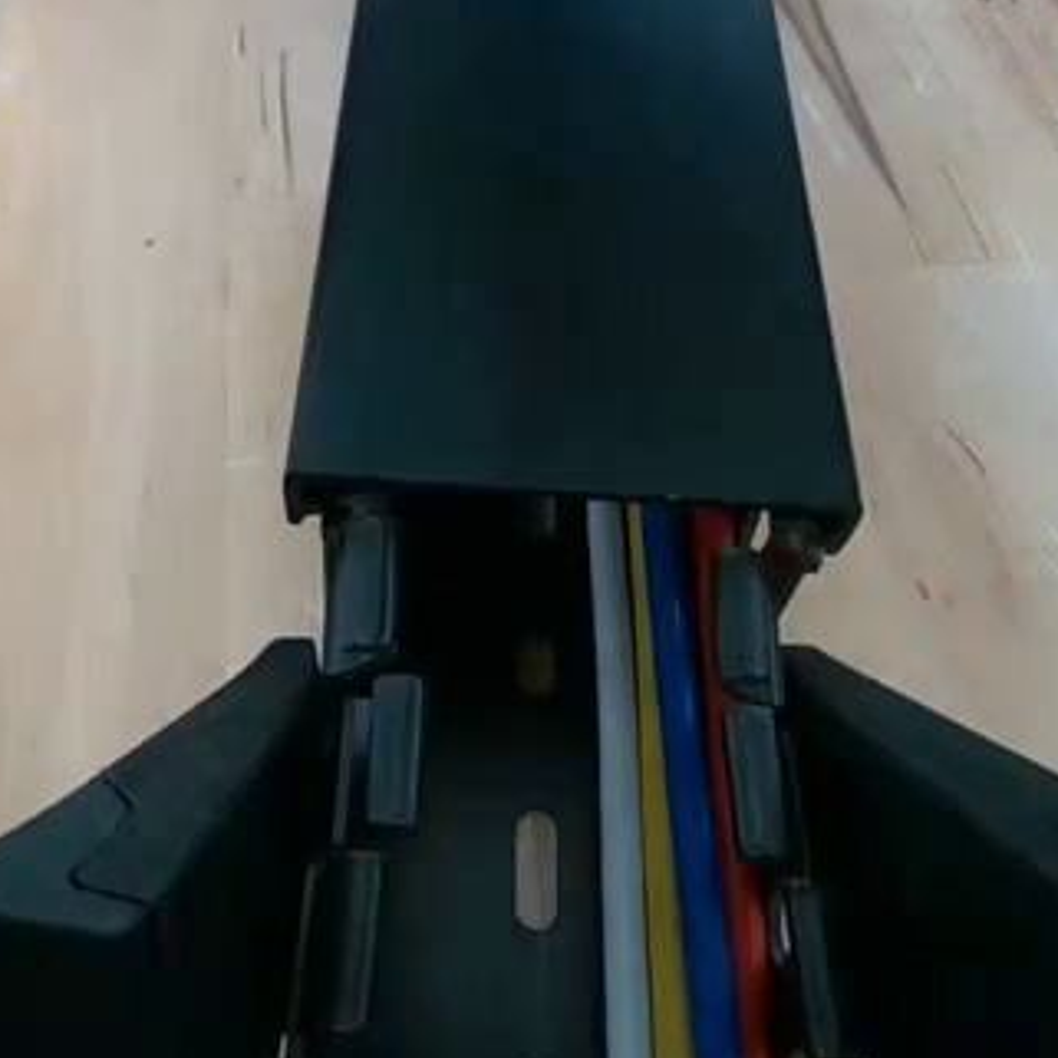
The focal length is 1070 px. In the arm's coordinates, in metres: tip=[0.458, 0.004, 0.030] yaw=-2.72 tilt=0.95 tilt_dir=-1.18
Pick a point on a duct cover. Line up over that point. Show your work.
Duct cover: pixel (575, 215)
Going straight down, the gripper lands at: (565, 705)
Error right in the picture: about -0.001 m
Error up in the picture: about 0.038 m
Picture right, in the arm's axes = (cos(yaw), sin(yaw)) = (cos(-2.72), sin(-2.72)) = (-0.912, -0.409)
Picture up, in the arm's axes = (-sin(yaw), cos(yaw)) = (0.409, -0.912)
Move = error right * picture right + error up * picture up = -0.001 * (-0.912, -0.409) + 0.038 * (0.409, -0.912) = (0.016, -0.034) m
Goal = tip + move = (0.458, 0.004) + (0.016, -0.034) = (0.474, -0.030) m
Length of the move = sqrt(0.016^2 + (-0.034)^2) = 0.038 m
Already lined up (within 0.02 m)? 0.038 >= 0.02, so no
